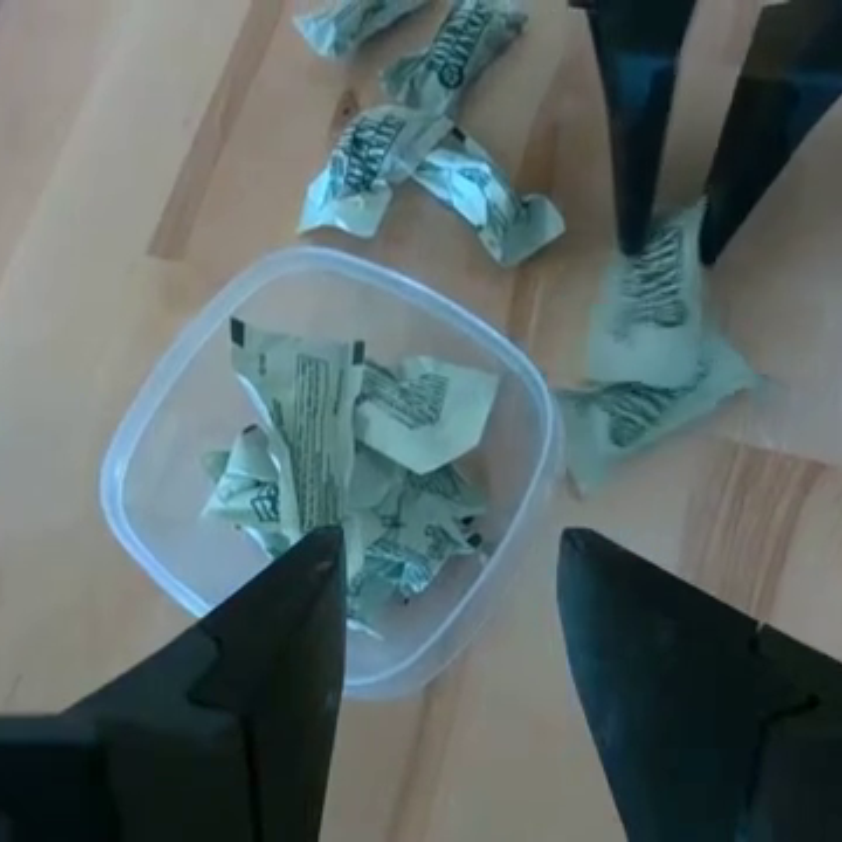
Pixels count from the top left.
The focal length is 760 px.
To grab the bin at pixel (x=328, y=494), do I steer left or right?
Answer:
Left.
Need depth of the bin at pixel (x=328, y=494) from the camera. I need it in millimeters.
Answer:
Approx. 165 mm.
